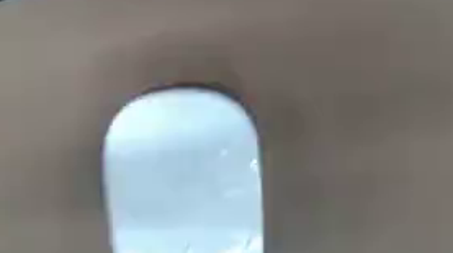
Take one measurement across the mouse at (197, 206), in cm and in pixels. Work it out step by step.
Physical size ~ 5.9 cm
Opposite edges: (107, 209), (262, 205)
Apparent size = sqrt((262 - 107)**2 + (209 - 205)**2) = 155 px
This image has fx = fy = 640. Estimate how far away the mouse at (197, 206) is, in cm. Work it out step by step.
Depth = focal length * physical size / apparent size = 640 * 5.9 / 155 = 24.4 cm
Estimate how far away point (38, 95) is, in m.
0.243
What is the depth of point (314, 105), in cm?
24.2
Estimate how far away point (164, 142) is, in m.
0.229
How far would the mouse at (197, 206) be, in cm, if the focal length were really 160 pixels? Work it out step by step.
Depth = focal length * physical size / apparent size = 160 * 5.9 / 155 = 6.1 cm
